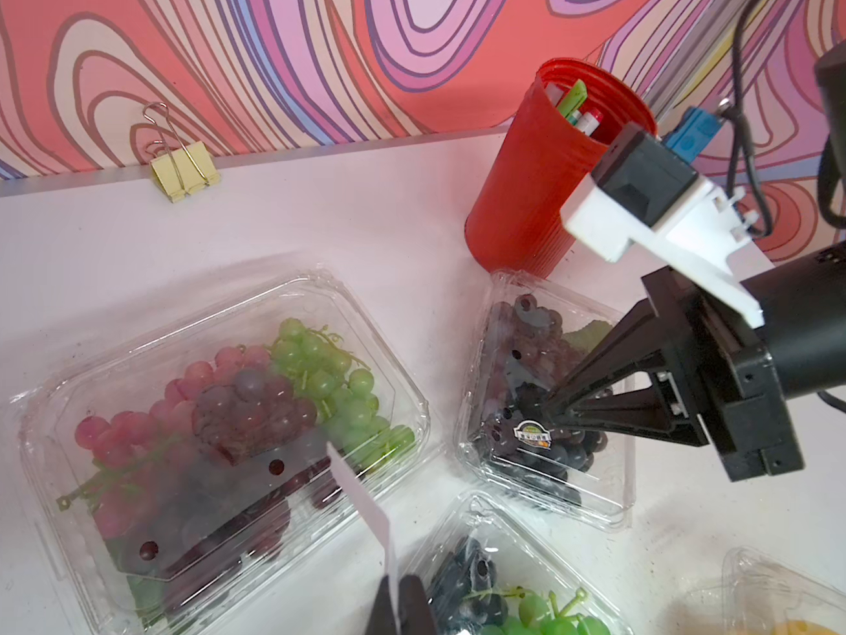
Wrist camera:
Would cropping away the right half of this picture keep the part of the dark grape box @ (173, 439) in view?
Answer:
Yes
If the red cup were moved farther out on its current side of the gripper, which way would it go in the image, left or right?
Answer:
Right
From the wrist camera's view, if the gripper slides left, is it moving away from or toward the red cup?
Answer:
Away from
